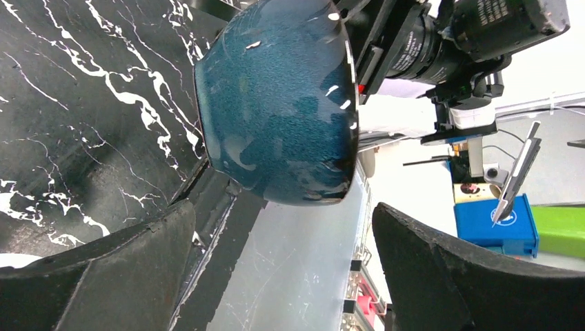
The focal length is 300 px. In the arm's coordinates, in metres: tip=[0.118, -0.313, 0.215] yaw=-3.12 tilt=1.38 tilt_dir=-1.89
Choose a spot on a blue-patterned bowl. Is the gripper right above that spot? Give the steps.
Blue-patterned bowl: at (276, 87)
Spot straight below the gripper: (282, 203)
Offset right in the picture ≈ -0.036 m
Offset up in the picture ≈ 0.041 m
Picture right, in the arm's axes = (cos(yaw), sin(yaw)) = (cos(-3.12), sin(-3.12)) = (-1.000, -0.022)
Picture up, in the arm's axes = (-sin(yaw), cos(yaw)) = (0.022, -1.000)
Move = offset right × picture right + offset up × picture up = -0.036 × (-1.000, -0.022) + 0.041 × (0.022, -1.000) = (0.037, -0.040) m
Goal = tip + move = (0.118, -0.313) + (0.037, -0.040) = (0.155, -0.353) m
Length of the move = √(0.037² + (-0.040)²) = 0.054 m
Lined up (within 0.02 m)? 0.054 ≥ 0.02, so no
